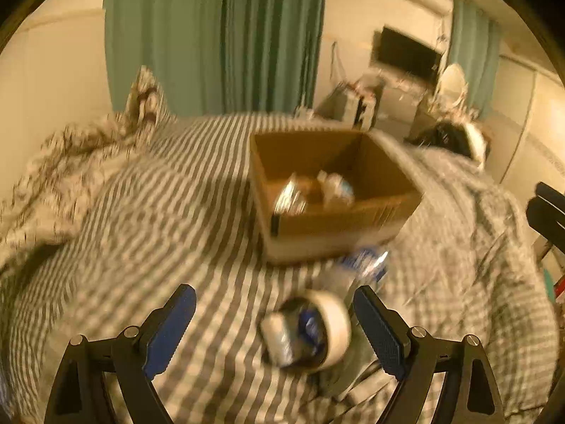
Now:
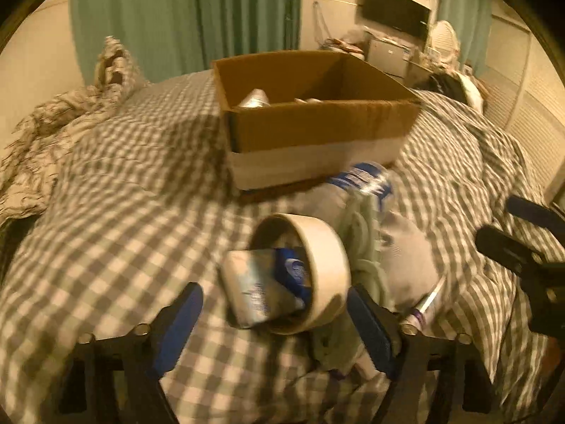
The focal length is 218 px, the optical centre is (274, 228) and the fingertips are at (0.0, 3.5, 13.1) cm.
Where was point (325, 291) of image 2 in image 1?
[334, 347]
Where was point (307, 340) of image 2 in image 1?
[315, 376]
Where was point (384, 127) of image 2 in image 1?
[388, 218]
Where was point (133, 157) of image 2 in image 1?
[173, 212]
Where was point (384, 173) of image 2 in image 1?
[383, 254]
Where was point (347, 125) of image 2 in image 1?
[360, 222]
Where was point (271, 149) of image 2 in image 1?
[300, 237]
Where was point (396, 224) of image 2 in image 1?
[387, 297]
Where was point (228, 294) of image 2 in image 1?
[265, 344]
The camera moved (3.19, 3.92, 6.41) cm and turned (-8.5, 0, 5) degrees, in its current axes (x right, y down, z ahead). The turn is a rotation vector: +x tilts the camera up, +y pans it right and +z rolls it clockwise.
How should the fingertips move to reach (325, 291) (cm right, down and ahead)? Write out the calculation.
Match in image 1: (334, 347)
Lens distortion: too large to triangulate
Estimated depth ~ 11.2 cm
Right of the camera ~ 2.8 cm
Down from the camera ~ 3.4 cm
Offset = (right, down, depth) - fingertips = (2.8, 3.4, 11.2) - (0.0, 3.5, 13.1) = (2.8, -0.1, -1.9) cm
Between the fingers? maybe
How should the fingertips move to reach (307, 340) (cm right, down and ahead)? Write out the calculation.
Match in image 1: (315, 376)
Lens distortion: too large to triangulate
Estimated depth ~ 14.7 cm
Right of the camera ~ 2.5 cm
Down from the camera ~ 8.4 cm
Offset = (right, down, depth) - fingertips = (2.5, 8.4, 14.7) - (0.0, 3.5, 13.1) = (2.5, 4.9, 1.6) cm
Between the fingers? no
